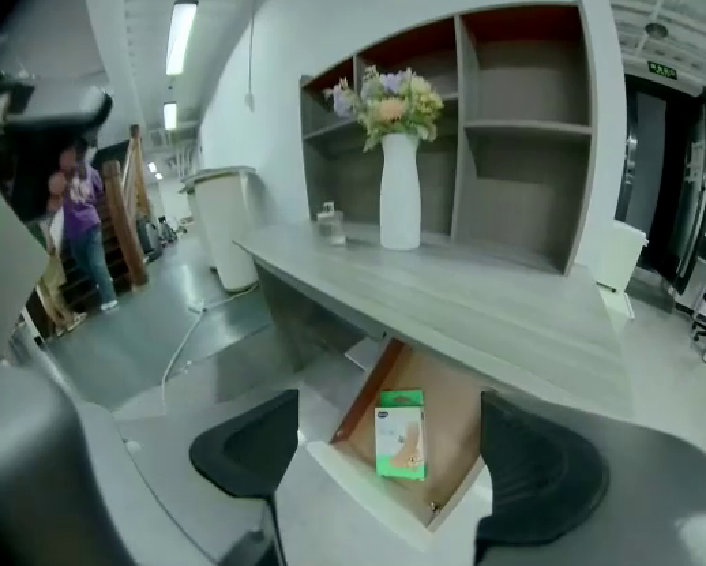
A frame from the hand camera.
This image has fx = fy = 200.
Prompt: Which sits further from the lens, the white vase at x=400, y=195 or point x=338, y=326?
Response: Point x=338, y=326

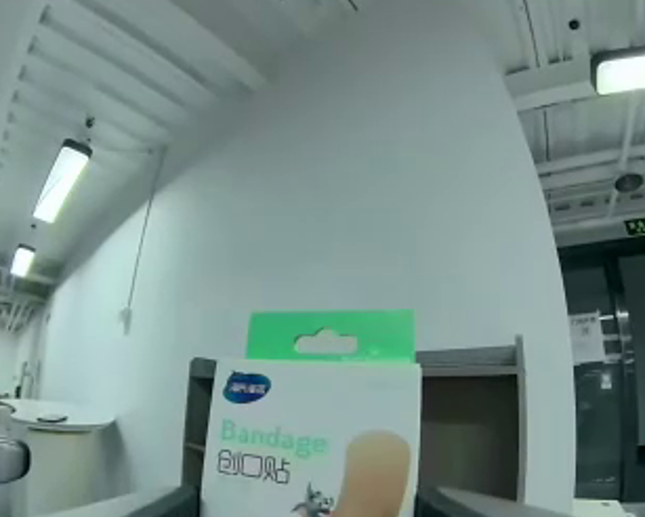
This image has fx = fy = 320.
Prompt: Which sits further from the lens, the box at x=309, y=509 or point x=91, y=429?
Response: Point x=91, y=429

